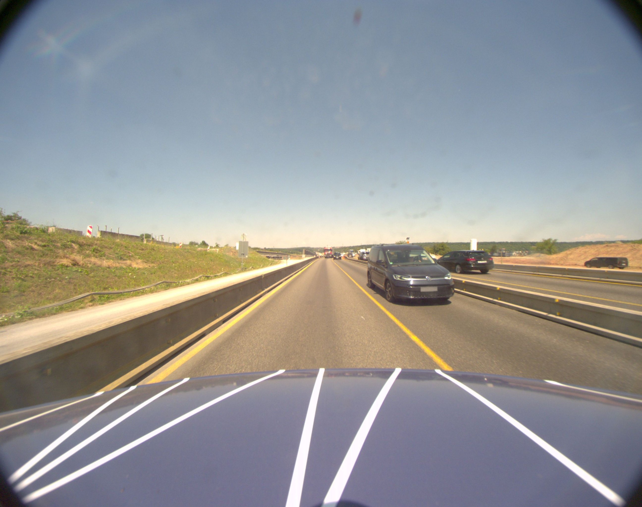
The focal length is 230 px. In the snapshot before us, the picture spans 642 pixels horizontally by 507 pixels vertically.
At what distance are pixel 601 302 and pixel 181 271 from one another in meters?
24.5

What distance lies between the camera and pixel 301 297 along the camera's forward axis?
872 cm

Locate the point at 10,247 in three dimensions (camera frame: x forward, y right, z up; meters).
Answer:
(11.38, -15.73, 0.44)

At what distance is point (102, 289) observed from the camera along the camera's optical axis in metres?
11.5

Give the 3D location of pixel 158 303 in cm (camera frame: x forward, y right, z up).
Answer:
(849, -618, -179)

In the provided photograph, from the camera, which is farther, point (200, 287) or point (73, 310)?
point (200, 287)

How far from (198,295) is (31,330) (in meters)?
4.68

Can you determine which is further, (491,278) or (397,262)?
(491,278)

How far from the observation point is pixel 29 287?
959cm

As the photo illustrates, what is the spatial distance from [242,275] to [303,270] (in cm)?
605

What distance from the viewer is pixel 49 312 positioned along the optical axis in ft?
23.2

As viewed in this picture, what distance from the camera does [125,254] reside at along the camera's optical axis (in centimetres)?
1754

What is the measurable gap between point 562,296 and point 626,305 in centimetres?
132

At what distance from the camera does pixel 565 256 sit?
5187 cm

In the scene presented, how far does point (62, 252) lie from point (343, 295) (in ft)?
55.3

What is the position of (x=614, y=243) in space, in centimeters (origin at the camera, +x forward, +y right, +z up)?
(4601, 5970, 253)

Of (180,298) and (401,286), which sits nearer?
(401,286)

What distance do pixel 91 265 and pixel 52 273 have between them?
2492mm

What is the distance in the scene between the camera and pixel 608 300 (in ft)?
22.1

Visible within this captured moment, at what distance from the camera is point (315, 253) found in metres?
64.1

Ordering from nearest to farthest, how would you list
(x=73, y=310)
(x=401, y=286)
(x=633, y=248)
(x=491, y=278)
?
1. (x=401, y=286)
2. (x=73, y=310)
3. (x=491, y=278)
4. (x=633, y=248)

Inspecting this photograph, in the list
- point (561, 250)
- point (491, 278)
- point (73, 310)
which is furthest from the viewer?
point (561, 250)

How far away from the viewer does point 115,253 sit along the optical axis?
1698cm
